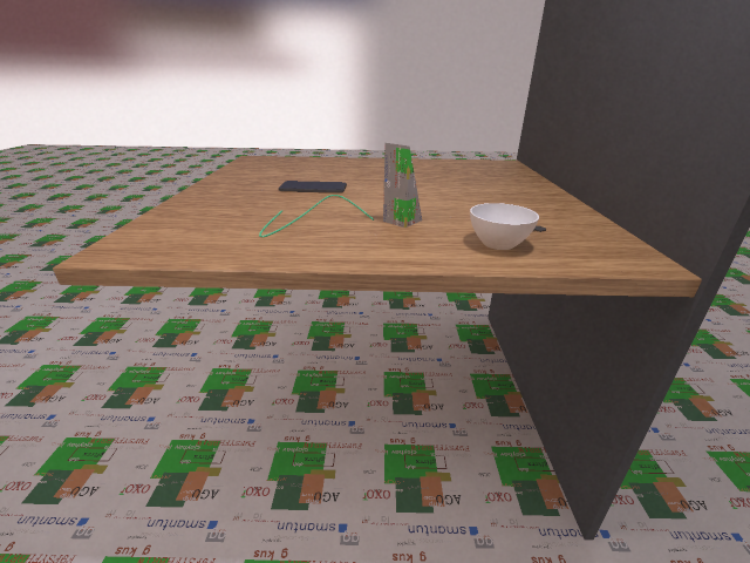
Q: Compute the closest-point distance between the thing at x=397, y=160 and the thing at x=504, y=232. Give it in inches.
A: 4.3 inches
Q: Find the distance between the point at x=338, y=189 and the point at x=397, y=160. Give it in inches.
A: 10.7 inches
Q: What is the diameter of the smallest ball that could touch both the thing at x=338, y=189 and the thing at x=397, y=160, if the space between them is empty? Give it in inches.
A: 7.8 inches
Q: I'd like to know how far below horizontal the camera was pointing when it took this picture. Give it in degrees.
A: 28 deg
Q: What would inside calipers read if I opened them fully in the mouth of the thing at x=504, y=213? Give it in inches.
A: 4.0 inches
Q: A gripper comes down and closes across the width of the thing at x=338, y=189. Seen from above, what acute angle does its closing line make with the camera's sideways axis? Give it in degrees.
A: 87 deg
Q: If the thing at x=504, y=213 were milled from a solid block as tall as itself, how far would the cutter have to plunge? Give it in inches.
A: 2.0 inches
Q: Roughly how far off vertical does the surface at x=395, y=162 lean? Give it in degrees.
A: 0 deg
